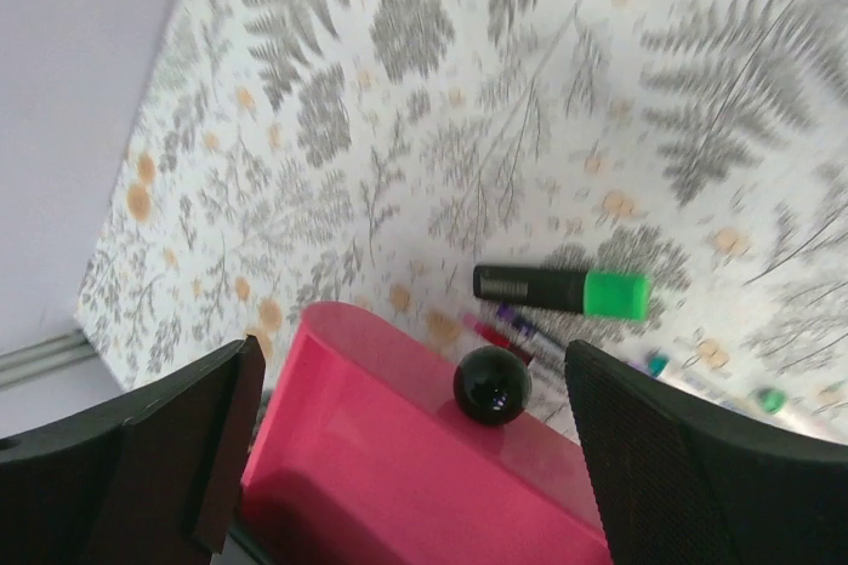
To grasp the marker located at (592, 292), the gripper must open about 2.3cm.
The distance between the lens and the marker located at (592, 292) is 29.6cm.
